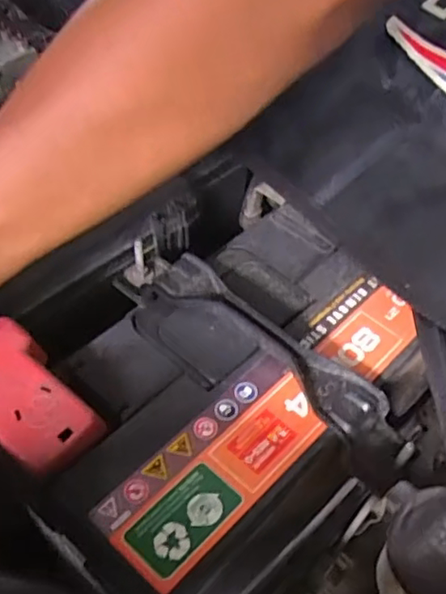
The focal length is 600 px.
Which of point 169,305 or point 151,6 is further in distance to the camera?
point 169,305

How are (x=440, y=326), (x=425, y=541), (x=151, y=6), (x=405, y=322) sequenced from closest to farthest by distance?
(x=425, y=541), (x=151, y=6), (x=440, y=326), (x=405, y=322)

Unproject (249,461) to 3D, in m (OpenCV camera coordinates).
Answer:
(0.014, 0.088, 0.313)

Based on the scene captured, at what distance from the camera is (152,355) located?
1.155ft

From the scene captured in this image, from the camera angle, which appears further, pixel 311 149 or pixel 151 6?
pixel 311 149

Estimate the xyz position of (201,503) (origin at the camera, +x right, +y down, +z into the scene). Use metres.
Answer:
(-0.011, 0.105, 0.296)

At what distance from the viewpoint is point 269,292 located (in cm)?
39.0

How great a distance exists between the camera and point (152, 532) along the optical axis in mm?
285

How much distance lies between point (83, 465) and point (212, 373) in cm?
8.9

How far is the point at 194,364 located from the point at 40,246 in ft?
0.354

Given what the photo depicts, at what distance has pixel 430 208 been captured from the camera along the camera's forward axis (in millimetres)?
407

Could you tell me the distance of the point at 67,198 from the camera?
0.995 ft

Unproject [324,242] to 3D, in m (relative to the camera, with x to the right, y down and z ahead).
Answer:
(0.070, -0.036, 0.421)

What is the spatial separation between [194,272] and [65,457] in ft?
0.480

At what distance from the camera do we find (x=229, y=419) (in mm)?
329

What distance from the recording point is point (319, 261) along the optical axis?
1.357 feet

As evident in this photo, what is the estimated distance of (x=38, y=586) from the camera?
189mm

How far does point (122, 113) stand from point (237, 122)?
6.3 centimetres

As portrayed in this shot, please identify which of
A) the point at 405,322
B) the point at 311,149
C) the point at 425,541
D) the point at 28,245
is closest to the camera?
the point at 425,541

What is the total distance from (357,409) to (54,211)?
0.192m

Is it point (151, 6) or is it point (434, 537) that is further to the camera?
point (151, 6)

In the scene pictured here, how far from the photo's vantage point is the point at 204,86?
0.954 feet

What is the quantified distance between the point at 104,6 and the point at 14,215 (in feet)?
0.340
